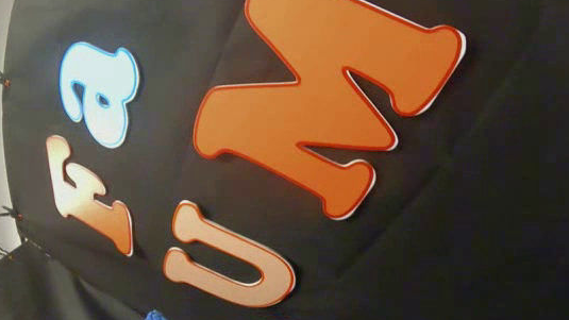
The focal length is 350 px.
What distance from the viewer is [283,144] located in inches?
21.39

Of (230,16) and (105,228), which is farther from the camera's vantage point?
(105,228)

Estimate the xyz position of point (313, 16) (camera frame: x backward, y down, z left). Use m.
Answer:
(-0.449, -0.234, -0.042)

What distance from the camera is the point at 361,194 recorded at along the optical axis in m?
0.547

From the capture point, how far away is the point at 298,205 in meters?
0.587

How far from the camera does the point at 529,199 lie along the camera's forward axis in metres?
0.464

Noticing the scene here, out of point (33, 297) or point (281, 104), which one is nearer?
point (281, 104)

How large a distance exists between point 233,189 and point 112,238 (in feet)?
1.397

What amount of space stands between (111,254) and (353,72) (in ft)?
2.601

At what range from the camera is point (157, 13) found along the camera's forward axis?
0.511 m

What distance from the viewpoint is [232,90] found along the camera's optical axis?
0.529 m

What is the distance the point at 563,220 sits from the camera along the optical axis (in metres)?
0.454

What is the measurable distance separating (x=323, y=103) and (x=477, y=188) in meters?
0.290

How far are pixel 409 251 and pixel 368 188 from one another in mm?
167

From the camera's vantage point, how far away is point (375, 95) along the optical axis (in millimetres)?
474

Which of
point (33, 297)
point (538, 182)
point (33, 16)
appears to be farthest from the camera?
point (33, 297)

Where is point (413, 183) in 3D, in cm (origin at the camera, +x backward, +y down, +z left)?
(-52.0, 3.9, -20.7)

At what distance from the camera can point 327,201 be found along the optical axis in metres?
0.568

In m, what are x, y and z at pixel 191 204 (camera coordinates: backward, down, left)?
(-0.650, 0.098, 0.183)

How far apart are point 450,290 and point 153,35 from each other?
785 mm

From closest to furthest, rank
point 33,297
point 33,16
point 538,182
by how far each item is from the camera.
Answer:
1. point 538,182
2. point 33,16
3. point 33,297

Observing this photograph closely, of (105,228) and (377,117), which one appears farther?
(105,228)

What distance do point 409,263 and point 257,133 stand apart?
1.267 ft
